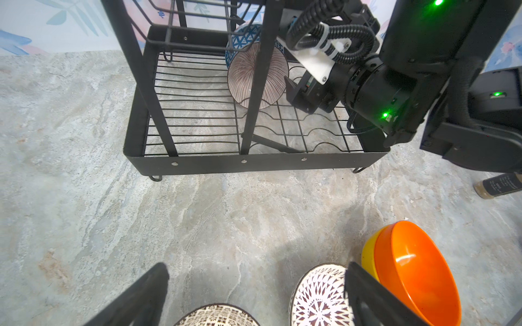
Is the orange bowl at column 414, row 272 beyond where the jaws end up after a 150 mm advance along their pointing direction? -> no
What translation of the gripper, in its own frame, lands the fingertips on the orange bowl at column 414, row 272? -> right: 23.0 cm, down: 15.8 cm, forward: 10.8 cm
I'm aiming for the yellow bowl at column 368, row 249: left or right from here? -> right
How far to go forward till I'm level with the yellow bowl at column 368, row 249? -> 11.7 cm
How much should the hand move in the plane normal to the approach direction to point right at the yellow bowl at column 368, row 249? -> right: 16.0 cm, down: 12.4 cm
